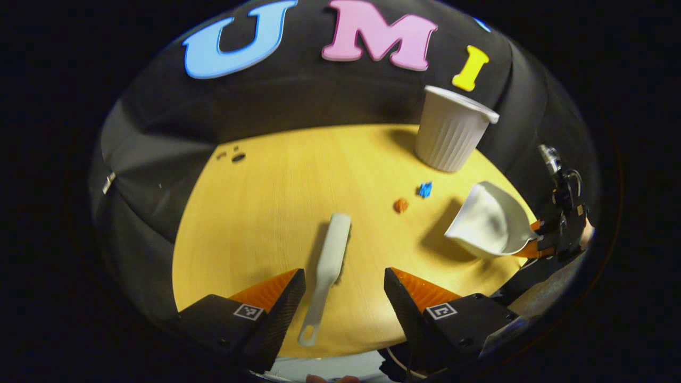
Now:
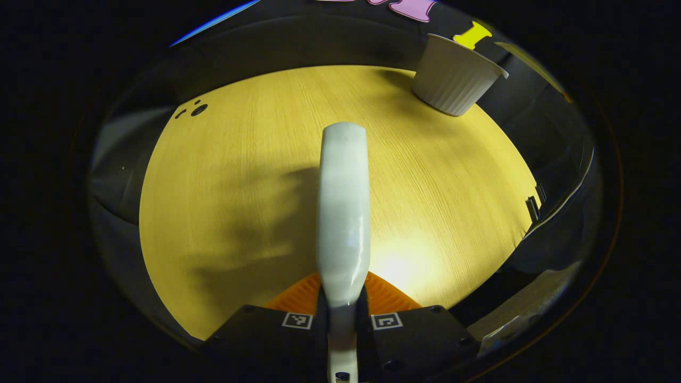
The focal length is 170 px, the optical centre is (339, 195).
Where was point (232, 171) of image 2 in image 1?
[264, 214]
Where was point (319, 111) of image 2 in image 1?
[334, 174]
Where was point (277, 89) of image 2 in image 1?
[303, 150]
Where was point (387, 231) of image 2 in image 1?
[374, 268]
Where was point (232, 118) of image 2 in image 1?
[266, 171]
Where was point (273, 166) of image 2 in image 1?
[296, 215]
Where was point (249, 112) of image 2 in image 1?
[280, 168]
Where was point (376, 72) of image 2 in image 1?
[385, 133]
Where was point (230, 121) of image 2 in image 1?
[265, 173]
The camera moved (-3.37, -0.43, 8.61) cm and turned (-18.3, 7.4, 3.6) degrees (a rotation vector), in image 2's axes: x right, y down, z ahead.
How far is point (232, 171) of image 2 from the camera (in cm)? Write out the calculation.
Same point in image 1: (264, 214)
Lens distortion: too large to triangulate
Estimated depth ~ 21.9 cm
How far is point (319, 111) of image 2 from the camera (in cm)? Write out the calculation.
Same point in image 1: (334, 174)
Lens distortion: too large to triangulate
Estimated depth ~ 28.0 cm
